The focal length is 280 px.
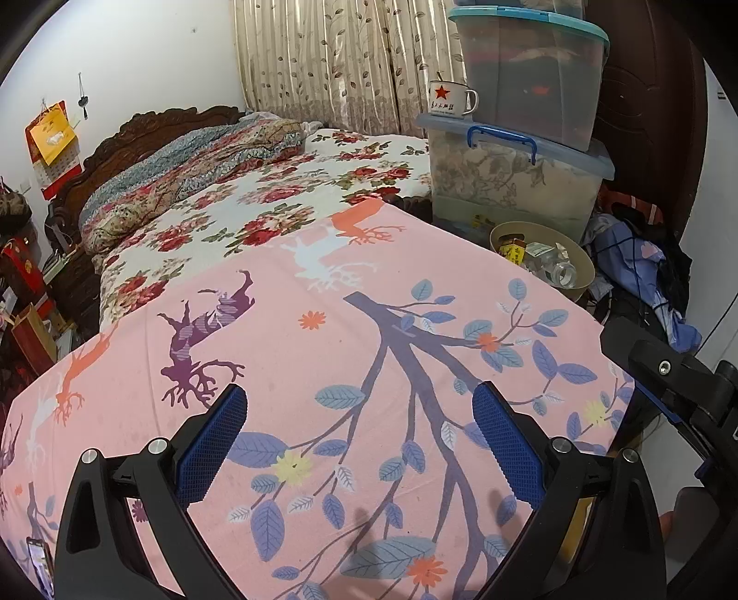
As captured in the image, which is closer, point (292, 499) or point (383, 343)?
point (292, 499)

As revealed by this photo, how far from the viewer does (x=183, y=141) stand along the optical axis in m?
1.435

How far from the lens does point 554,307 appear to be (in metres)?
0.309

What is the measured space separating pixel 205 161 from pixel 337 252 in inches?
53.36

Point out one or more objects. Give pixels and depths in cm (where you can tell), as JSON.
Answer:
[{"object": "white red-star mug", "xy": [450, 97], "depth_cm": 47.0}, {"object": "clear plastic bottle", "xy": [560, 271]}, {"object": "pink leaf-print cloth", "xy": [324, 369], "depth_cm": 28.1}, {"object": "floral bed", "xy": [259, 193], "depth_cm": 94.8}]

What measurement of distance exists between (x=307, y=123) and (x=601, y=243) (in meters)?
1.621

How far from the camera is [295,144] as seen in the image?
130.5cm

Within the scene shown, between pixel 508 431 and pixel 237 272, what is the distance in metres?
0.461

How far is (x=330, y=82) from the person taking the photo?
4.076 ft

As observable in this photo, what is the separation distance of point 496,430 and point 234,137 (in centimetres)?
194.6

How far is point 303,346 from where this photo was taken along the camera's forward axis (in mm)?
306

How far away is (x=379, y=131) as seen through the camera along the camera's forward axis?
133.4 centimetres

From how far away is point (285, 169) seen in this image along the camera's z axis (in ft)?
3.785

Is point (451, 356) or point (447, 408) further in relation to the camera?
point (451, 356)

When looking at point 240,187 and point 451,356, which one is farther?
point 240,187

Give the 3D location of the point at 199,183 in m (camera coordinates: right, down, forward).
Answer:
(-0.806, -0.630, 1.130)

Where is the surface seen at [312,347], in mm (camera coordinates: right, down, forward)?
(-54, 41, 304)

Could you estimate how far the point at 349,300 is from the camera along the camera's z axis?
0.357 metres
